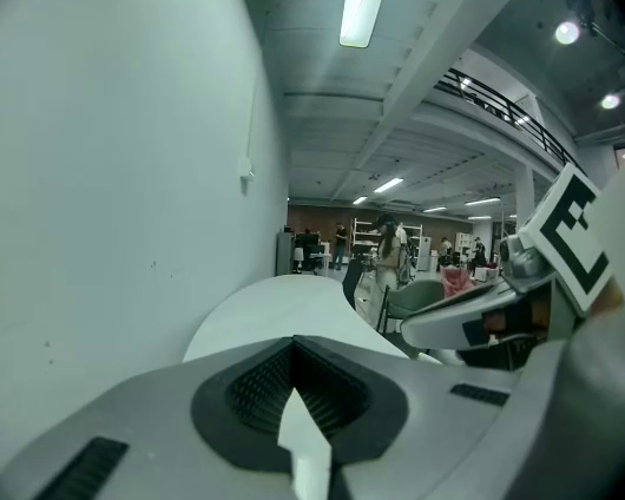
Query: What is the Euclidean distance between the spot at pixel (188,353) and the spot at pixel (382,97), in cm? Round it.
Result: 250 centimetres
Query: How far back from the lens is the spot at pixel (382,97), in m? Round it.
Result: 1.55 metres
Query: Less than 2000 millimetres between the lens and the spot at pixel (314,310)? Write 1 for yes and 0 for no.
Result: 1
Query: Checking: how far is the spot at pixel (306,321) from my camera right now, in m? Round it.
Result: 0.59 metres
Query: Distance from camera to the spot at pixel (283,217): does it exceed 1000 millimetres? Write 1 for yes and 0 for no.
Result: 1
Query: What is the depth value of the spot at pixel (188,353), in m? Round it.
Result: 0.33 metres
